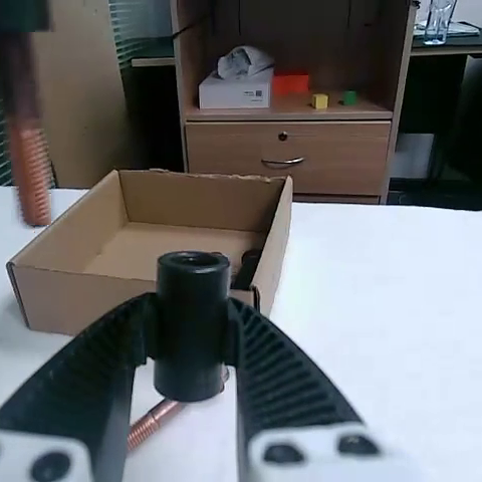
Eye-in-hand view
Measured horizontally, which side edge of the photo is a shorter distance from the held bolt at (x=25, y=140): right or left?
A: right B: left
B

If the robot shifts sideways to the camera's right, does it go away from or toward the held bolt at (x=25, y=140)?
A: toward B: away from
B

